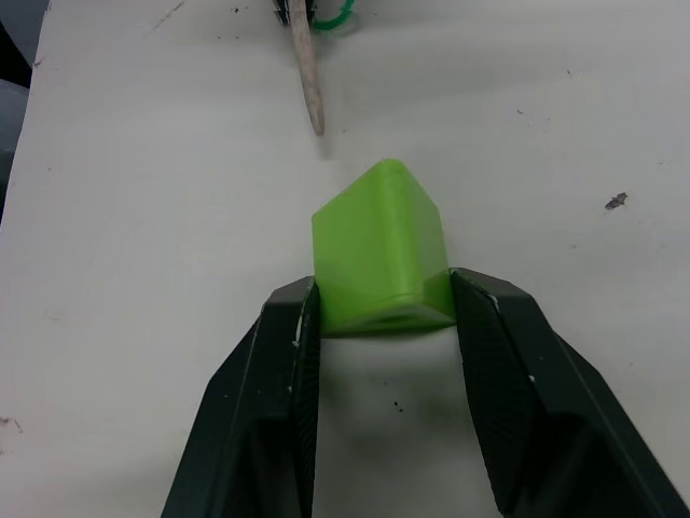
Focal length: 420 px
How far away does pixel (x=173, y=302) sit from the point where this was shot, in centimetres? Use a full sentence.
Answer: The distance from the camera to pixel (x=173, y=302) is 10.5cm.
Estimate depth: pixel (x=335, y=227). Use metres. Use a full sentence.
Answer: The distance from the camera to pixel (x=335, y=227) is 0.093m.
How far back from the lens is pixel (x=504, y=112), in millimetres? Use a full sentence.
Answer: Relative to the camera, pixel (x=504, y=112) sits at a depth of 125mm.
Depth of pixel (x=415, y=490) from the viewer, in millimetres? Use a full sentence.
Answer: From where the picture was taken, pixel (x=415, y=490) is about 85mm away.
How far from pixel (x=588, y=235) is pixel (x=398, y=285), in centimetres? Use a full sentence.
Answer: The estimated distance from pixel (x=588, y=235) to pixel (x=398, y=285) is 6.3cm.
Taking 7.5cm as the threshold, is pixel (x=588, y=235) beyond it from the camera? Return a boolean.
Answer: True
